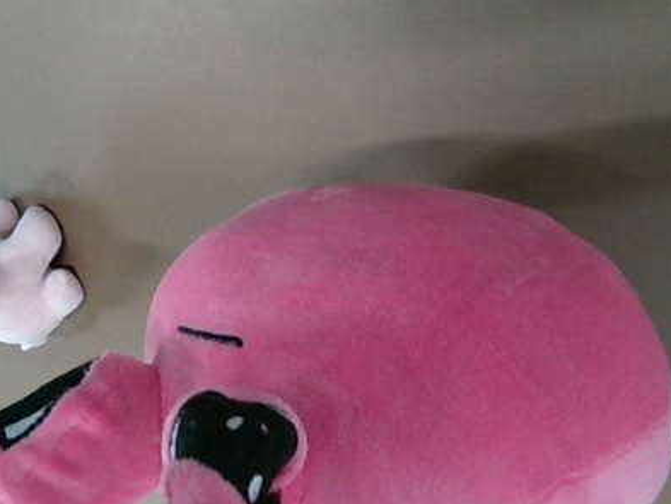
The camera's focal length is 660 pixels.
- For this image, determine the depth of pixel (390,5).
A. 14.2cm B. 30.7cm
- B
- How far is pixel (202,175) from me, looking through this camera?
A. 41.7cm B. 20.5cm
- A
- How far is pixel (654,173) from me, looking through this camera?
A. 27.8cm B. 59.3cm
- A
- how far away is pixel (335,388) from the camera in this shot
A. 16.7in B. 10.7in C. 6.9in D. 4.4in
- C
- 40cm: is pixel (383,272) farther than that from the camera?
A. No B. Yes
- A
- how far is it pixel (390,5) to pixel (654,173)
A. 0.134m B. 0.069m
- A
